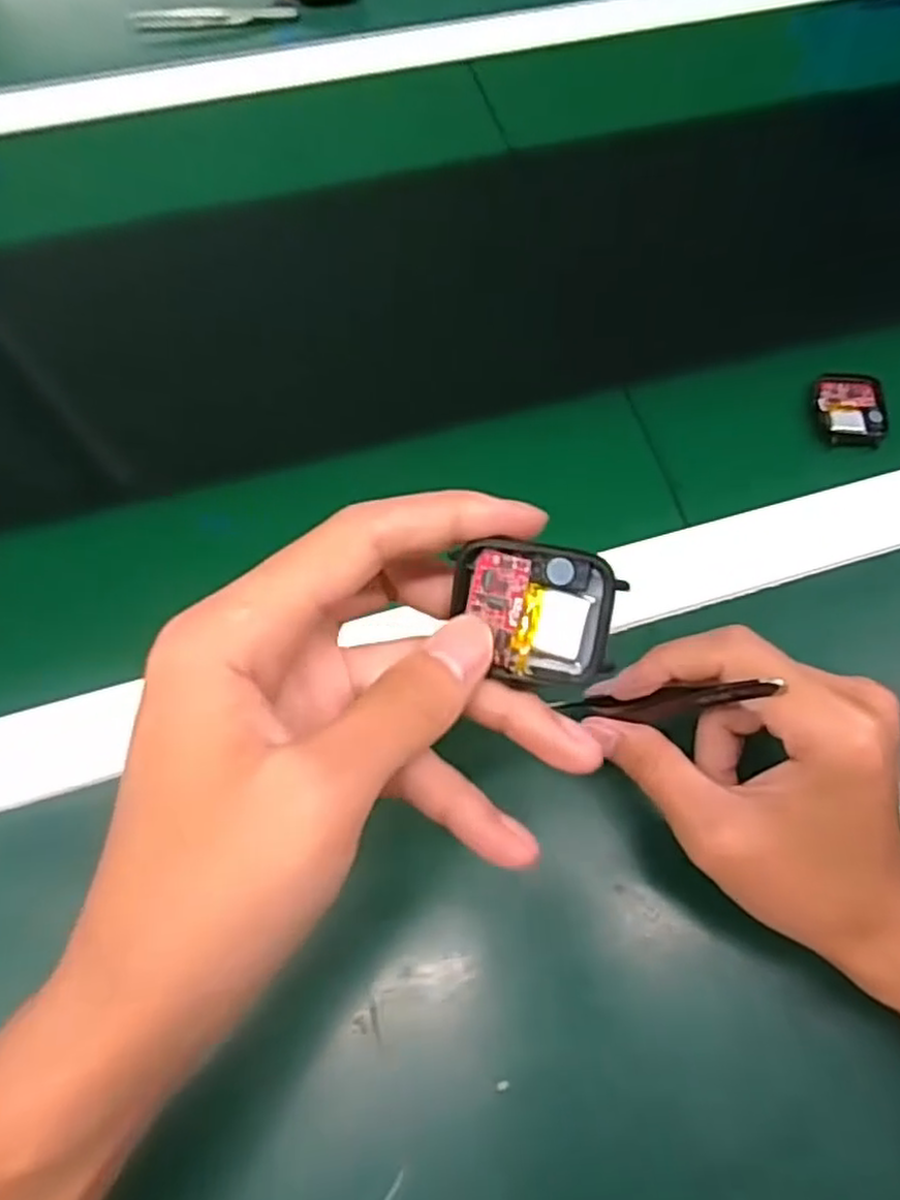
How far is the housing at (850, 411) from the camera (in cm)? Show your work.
Edges: (812, 411), (887, 411)
Physical span parallel to the image plane ≈ 4.1 cm
Span in pixels = 887 - 812 = 75 px
Focal length ≈ 750 px
Depth = focal length × physical span / span in pixels = 750 × 4.1 / 75 = 41.0 cm
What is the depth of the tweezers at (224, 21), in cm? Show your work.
Edges: (129, 23), (299, 14)
Physical span parallel to the image plane ≈ 12.4 cm
Span in pixels = √((299 - 129)² + (23 - 14)²) = 170 px
Depth = focal length × physical span / span in pixels = 750 × 12.4 / 170 = 54.7 cm
